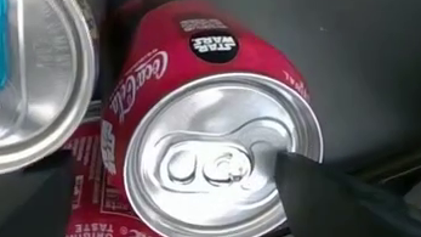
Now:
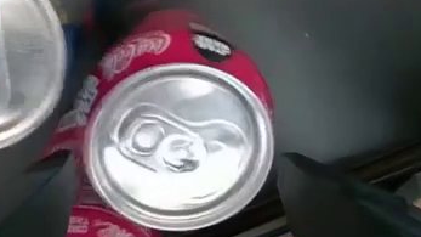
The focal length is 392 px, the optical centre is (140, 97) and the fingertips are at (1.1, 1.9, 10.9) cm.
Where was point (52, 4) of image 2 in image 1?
[84, 17]
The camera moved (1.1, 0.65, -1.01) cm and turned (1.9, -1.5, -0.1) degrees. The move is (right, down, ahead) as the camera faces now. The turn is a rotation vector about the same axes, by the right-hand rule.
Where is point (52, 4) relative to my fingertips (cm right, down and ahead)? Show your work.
In image 1: (84, 17)
Lens distortion: small
Corrected for the turn = (84, 17) rotated by (-1.9, 1.5, 0.1) degrees = (95, 31)
Disparity in x = 95 - 52 = 43 px
Pixels from centre = 95 - 140 = -45 px
Depth = (focal length * move right - pixels from centre * move ahead) / disparity = (392 * 1.1 - (-45) * (-1.01)) / 43 = (431.2 - 45.45) / 43 = 385.75 / 43 = 9.0 cm
Right of the camera = (x - centre x) * depth / focal length = (52 - 140) * 9.0 / 392 = -2.0 cm
Down from the camera = (y - centre y) * depth / focal length = (4 - 97) * 9.0 / 392 = -2.1 cm
Offset = (right, down, depth) - fingertips = (-2.0, -2.1, 9.0) - (1.1, 1.9, 10.9) = (-3.1, -4.0, -1.9) cm
If I closed now, would that point be between the fingertips? no
